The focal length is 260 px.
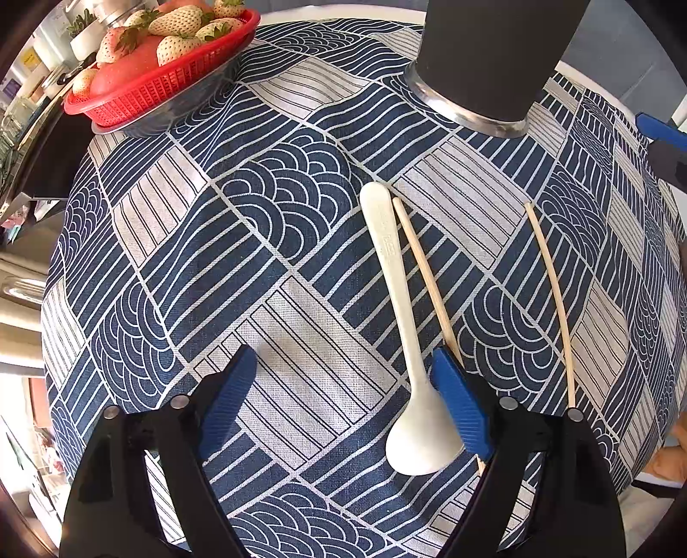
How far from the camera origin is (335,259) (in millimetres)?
129

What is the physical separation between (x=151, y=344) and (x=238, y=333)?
5.9cm

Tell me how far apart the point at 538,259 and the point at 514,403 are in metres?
0.105

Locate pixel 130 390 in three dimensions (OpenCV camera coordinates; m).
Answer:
(-0.127, 0.067, 0.110)

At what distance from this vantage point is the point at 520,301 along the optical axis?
4.90 inches

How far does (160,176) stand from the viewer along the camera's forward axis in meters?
0.145

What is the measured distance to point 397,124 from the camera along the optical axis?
0.497 ft

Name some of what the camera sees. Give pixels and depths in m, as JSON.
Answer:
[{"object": "patterned tablecloth", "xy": [279, 223], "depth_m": 0.135}, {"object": "wooden chopstick", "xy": [423, 266], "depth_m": 0.126}, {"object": "white spoon", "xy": [399, 309], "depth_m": 0.120}]

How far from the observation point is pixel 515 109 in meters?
0.136

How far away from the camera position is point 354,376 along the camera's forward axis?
11.6cm

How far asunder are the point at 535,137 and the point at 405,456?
256mm

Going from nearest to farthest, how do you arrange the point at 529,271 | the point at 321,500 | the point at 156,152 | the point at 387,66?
the point at 321,500
the point at 529,271
the point at 156,152
the point at 387,66

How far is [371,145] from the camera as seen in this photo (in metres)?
0.150

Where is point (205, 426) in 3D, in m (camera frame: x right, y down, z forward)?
(-0.040, 0.043, 0.061)

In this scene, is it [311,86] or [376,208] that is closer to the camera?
[376,208]

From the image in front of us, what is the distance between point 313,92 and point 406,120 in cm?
7.3

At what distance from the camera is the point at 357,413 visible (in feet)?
0.365
